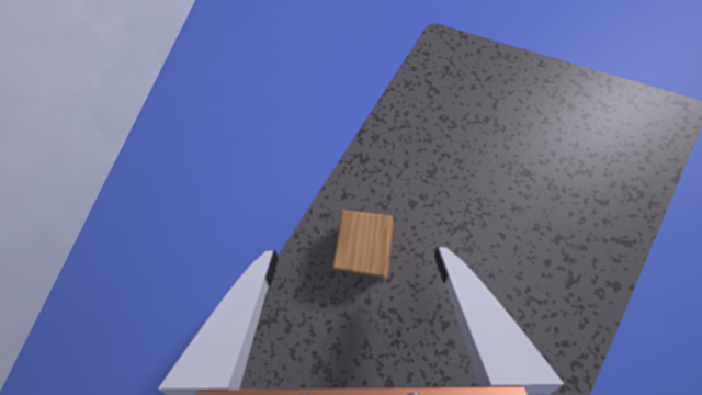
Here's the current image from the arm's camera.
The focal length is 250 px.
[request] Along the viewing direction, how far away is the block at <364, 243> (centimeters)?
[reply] Somewhere near 16.7 centimeters.
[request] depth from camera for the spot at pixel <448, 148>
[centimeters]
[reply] About 21.2 centimeters from the camera.
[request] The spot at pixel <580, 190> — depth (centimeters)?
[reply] I'd say 18.5 centimeters.
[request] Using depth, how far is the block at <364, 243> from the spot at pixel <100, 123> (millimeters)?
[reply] Around 537 millimeters.
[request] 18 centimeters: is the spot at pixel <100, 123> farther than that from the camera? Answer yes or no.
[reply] yes
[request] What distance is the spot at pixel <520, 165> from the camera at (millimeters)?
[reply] 198 millimeters or so.
